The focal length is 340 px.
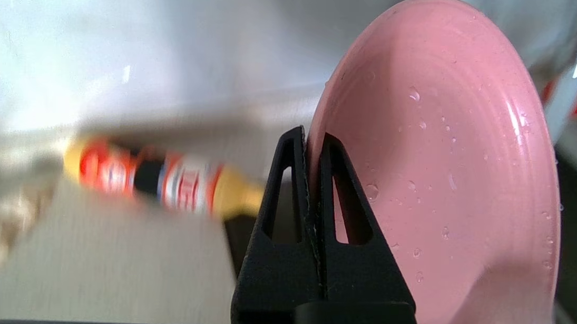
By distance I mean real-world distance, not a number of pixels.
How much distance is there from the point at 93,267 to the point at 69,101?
0.208 m

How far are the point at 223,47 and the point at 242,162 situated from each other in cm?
15.0

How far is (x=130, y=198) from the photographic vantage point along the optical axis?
0.394 meters

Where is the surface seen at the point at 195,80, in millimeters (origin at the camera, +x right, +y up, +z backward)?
(-122, 107, -442)

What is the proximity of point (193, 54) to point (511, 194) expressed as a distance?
35.9 cm

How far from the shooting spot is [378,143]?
179 mm

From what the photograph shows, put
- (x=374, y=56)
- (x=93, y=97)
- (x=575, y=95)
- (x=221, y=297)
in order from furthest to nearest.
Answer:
1. (x=575, y=95)
2. (x=93, y=97)
3. (x=221, y=297)
4. (x=374, y=56)

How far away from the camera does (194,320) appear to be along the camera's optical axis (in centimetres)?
31.4

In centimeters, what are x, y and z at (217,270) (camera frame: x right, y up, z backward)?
(-7.3, -11.0, -34.7)

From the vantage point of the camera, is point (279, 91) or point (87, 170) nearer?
point (87, 170)

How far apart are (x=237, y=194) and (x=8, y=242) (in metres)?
0.242

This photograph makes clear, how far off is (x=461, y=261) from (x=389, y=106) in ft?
0.356

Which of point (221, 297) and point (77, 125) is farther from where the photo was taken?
point (77, 125)

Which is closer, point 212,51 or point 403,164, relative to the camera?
point 403,164

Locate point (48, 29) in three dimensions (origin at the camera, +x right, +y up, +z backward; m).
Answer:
(-0.253, 0.140, -0.342)

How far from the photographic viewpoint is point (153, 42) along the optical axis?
15.29 inches

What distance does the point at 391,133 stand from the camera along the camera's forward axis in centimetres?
18.4

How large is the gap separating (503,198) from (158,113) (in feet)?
1.321

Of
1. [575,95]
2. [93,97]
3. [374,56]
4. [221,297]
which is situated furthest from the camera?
[575,95]

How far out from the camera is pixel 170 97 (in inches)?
17.60

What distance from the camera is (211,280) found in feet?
1.114

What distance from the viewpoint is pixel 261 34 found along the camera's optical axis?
42.7cm

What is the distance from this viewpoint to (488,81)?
205 millimetres
